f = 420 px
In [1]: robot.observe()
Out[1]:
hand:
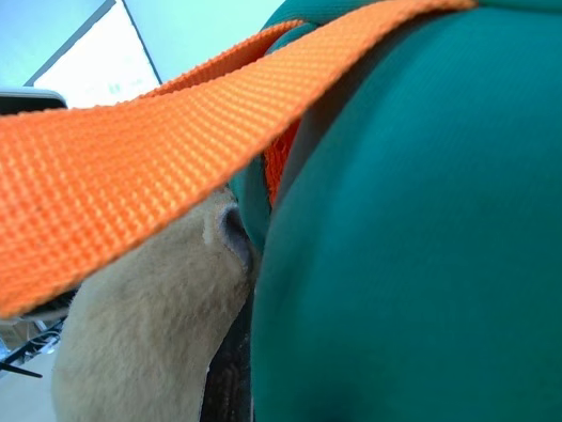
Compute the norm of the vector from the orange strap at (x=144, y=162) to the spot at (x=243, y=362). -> Approximately 35 mm.
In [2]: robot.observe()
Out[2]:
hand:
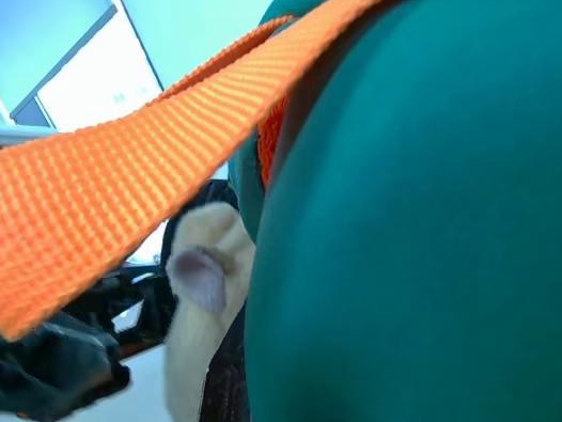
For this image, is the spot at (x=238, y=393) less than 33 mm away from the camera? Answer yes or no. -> No.
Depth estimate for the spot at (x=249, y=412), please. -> Approximately 63 mm.
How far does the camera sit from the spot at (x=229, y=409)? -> Approximately 63 mm.
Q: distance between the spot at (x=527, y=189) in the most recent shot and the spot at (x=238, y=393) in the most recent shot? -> Approximately 49 mm.
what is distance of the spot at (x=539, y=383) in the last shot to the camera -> Approximately 48 mm.
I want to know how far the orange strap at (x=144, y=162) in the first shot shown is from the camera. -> Approximately 53 mm.
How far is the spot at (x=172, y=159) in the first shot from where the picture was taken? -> Approximately 54 mm.
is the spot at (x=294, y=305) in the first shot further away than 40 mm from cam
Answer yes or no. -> Yes.
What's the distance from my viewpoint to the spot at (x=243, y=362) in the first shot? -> Approximately 66 mm.
